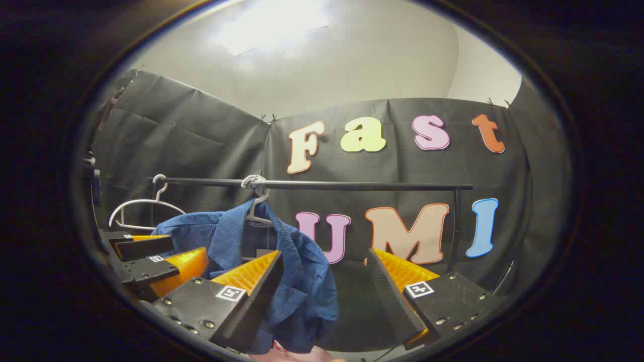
What's nearer the camera in this picture, the rail seen at column 352, row 185 or the surface at column 458, row 171?
The rail seen at column 352, row 185
Is the surface at column 230, row 213 more remote from the camera than the surface at column 306, row 70? Return a boolean.
False
Which is farther away in this picture, the surface at column 387, row 86 or the surface at column 194, row 244?
The surface at column 387, row 86
How far is the surface at column 310, row 107 from where the picture was taken?
113.7 cm
How far is the surface at column 286, row 135 from where the picture was taken?
104.6 cm
